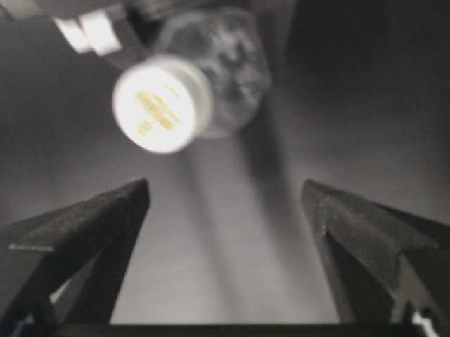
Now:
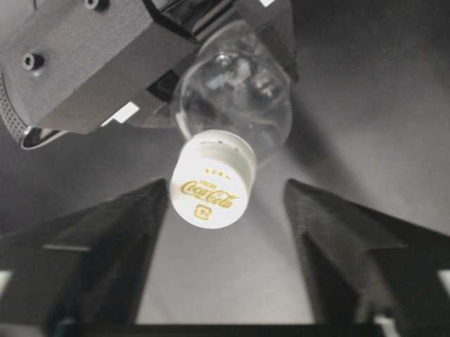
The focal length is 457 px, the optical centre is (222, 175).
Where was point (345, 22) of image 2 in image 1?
[335, 53]
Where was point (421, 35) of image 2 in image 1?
[396, 90]
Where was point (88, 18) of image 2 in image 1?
out of view
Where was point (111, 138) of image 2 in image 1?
[83, 77]
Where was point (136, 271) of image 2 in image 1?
on the gripper
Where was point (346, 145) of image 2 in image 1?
[297, 166]
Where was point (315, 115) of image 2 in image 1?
[279, 127]
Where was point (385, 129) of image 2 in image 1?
[336, 164]
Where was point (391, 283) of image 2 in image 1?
on the gripper
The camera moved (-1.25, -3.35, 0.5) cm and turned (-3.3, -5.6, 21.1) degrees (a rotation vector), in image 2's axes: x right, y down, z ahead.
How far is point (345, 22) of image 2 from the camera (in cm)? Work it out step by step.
In image 1: (335, 53)
Lens distortion: small
With the camera's turn undone = (335, 53) rotated by (3.3, 5.6, -21.1) degrees = (326, -21)
Parallax in y = -21 - 22 = -43 px
Pixels from centre = -21 - 175 = -196 px
Depth = (focal length × move down - pixels from centre × move ahead) / parallax = (457 × (-3.35) - (-196) × 0.5) / (-43) = (-1530.95 - (-98)) / (-43) = -1432.95 / (-43) = 33.3 cm
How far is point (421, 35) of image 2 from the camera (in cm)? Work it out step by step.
In image 1: (396, 90)
Lens distortion: small
With the camera's turn undone = (396, 90) rotated by (3.3, 5.6, -21.1) degrees = (401, -10)
Parallax in y = -10 - 35 = -45 px
Pixels from centre = -10 - 175 = -185 px
Depth = (focal length × move down - pixels from centre × move ahead) / parallax = (457 × (-3.35) - (-185) × 0.5) / (-45) = (-1530.95 - (-92.5)) / (-45) = -1438.45 / (-45) = 32.0 cm
